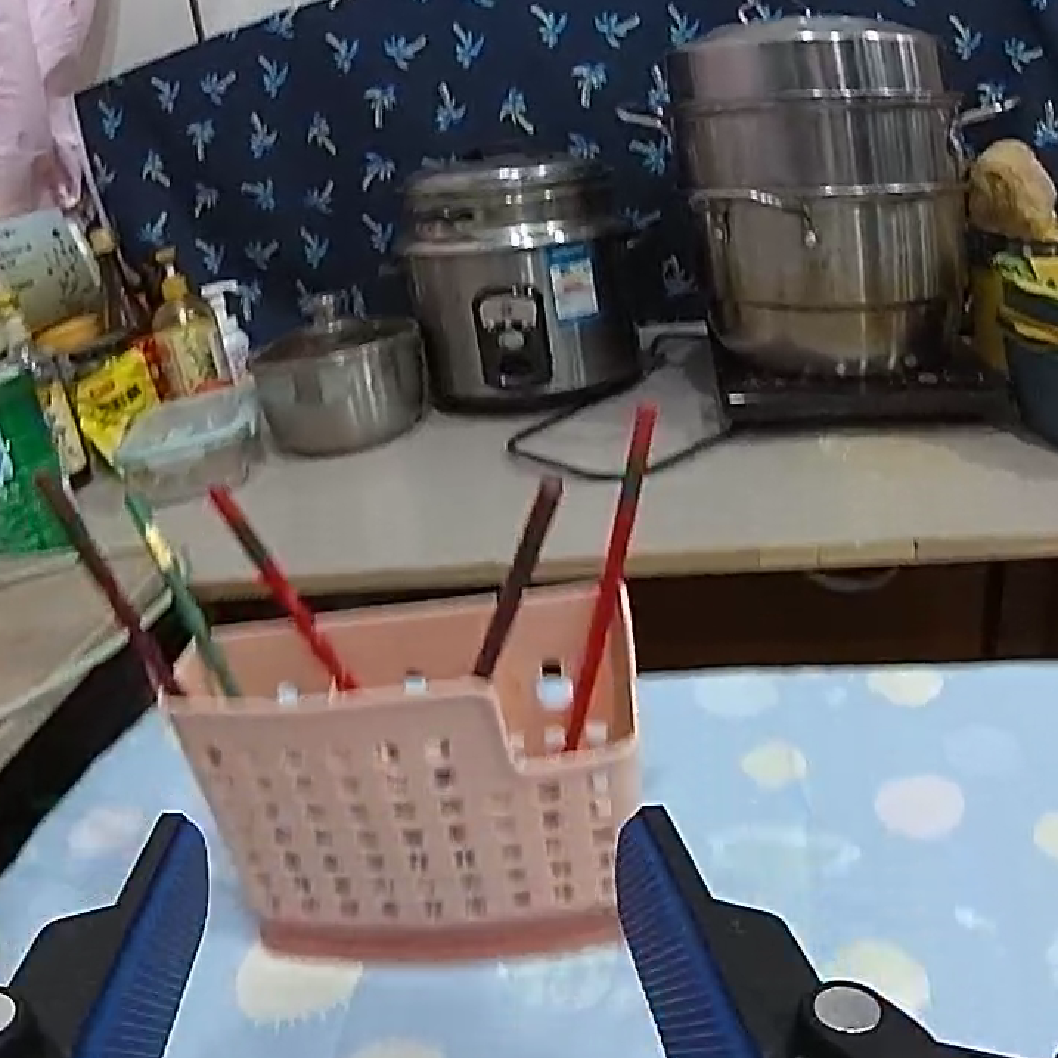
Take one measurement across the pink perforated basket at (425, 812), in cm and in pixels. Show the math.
Real span ≈ 15.8 cm
Edges: (391, 607), (431, 957)
Apparent span = √((431 - 391)² + (957 - 607)²) = 352 px
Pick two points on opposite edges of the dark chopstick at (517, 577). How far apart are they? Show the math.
Real span ≈ 7.8 cm
Edges: (480, 679), (555, 476)
Apparent span = √((555 - 480)² + (679 - 476)²) = 216 px
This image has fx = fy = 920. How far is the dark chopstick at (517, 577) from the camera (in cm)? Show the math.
Depth = focal length × real span / apparent span = 920 × 7.8 / 216 = 33.2 cm
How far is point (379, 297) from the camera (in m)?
1.224
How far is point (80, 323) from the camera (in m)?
1.115
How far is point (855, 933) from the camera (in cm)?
34.5
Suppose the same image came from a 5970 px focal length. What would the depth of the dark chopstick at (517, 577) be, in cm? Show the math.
Depth = focal length × real span / apparent span = 5970 × 7.8 / 216 = 215.6 cm
